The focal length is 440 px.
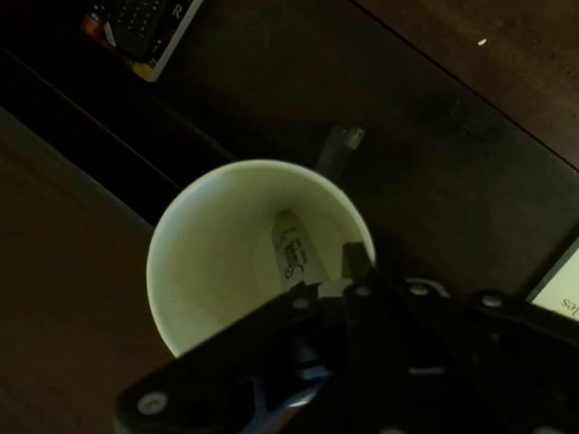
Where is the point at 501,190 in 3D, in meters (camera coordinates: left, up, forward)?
(-0.239, 0.030, 0.501)

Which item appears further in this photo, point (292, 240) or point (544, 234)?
point (544, 234)

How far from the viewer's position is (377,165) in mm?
525

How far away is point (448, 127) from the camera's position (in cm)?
49.9

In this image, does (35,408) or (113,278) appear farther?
(35,408)

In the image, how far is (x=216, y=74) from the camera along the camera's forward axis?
1.774 ft

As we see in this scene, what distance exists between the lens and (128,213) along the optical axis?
31.7 cm

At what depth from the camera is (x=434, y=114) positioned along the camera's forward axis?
0.499m

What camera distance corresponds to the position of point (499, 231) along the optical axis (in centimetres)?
51.0

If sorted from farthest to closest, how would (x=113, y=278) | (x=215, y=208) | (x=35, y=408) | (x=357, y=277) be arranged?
1. (x=35, y=408)
2. (x=113, y=278)
3. (x=215, y=208)
4. (x=357, y=277)

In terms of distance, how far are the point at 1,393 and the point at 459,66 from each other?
550 millimetres

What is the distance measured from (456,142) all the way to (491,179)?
2.28 inches

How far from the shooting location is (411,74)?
496mm

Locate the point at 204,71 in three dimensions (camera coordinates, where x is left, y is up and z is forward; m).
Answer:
(0.105, 0.179, 0.544)

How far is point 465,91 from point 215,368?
47.6cm

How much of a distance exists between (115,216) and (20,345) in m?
0.154

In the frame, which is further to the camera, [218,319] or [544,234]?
[544,234]

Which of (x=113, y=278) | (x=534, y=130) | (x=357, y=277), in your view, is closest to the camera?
(x=357, y=277)

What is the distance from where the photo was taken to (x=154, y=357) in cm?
33.9

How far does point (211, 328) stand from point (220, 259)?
0.107 ft

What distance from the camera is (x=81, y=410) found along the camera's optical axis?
369mm

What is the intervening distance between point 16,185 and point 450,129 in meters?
0.427

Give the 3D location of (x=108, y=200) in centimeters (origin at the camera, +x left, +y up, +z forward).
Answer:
(13.0, 1.2, 31.7)
